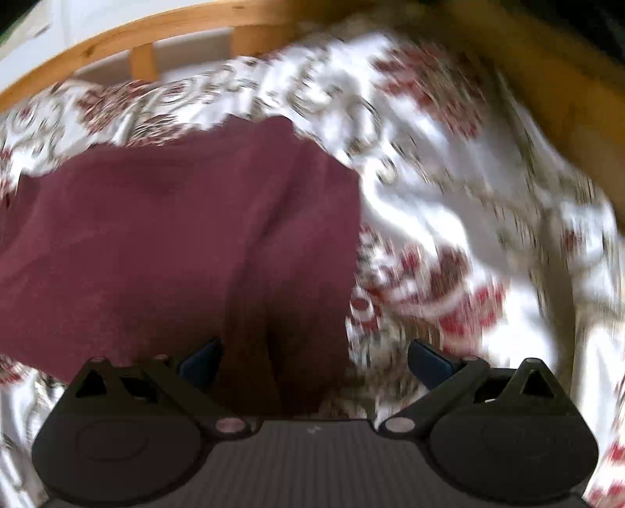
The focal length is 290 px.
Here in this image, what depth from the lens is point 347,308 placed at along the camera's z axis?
0.172 m

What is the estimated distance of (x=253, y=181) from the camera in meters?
0.229

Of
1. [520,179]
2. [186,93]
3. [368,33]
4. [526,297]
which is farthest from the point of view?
[186,93]

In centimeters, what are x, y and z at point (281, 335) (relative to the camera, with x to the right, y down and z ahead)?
(-1.9, 3.6, 15.9)

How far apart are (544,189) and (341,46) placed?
0.300m

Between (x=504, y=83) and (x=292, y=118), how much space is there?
27.7cm

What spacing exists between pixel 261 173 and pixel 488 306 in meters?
0.196

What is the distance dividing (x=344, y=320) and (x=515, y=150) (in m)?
0.267

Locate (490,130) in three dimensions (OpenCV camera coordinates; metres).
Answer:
(0.192, -0.156, 0.249)

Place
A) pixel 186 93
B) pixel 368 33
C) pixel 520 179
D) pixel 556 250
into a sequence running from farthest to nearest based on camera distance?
pixel 186 93, pixel 368 33, pixel 520 179, pixel 556 250

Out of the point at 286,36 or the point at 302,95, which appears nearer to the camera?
the point at 302,95

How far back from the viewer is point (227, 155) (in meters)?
0.246

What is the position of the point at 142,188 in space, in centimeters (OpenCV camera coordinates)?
(-16.4, -7.8, 23.1)

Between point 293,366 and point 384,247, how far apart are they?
0.101 meters

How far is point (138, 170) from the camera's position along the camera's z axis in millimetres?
240

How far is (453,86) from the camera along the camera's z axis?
10.05 inches

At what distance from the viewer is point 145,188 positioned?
0.231 metres

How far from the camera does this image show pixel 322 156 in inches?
9.52

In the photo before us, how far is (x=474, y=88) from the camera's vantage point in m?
0.258

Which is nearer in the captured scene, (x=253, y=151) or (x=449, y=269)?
(x=449, y=269)

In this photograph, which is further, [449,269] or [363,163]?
[363,163]

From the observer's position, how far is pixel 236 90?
31.0cm

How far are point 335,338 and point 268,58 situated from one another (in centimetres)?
41.0
